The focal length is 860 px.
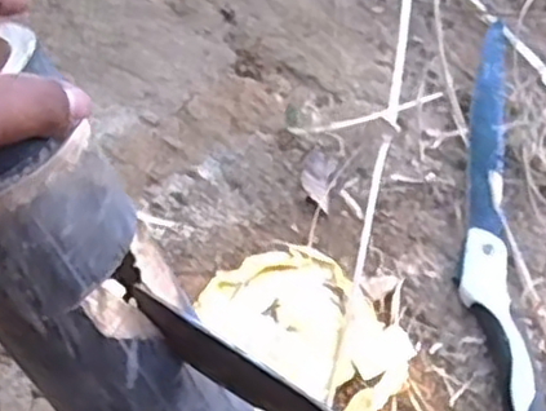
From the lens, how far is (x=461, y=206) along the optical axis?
33.92 inches

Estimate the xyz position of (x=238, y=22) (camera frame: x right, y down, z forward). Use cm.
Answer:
(-4.0, -20.9, 99.5)

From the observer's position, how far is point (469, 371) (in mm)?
763

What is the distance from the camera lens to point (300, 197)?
87.3 cm

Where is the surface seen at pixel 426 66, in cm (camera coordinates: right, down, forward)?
(17.0, -15.3, 96.3)

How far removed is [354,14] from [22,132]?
750mm

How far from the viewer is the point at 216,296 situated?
78.2 centimetres

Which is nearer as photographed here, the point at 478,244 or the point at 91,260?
the point at 91,260

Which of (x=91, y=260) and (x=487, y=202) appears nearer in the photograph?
(x=91, y=260)

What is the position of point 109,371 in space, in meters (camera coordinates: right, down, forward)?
(-0.076, 0.077, 0.399)

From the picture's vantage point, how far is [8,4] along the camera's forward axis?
37.8cm

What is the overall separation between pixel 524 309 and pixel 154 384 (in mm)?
476

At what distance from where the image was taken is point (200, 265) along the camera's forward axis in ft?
2.696

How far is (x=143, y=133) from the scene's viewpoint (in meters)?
0.899

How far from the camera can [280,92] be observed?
0.940m

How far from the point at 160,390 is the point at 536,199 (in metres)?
0.558

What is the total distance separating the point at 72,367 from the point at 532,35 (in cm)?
76.2

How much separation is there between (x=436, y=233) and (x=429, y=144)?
105 millimetres

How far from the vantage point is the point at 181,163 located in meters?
0.885

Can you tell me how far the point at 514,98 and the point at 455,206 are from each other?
15.0 cm
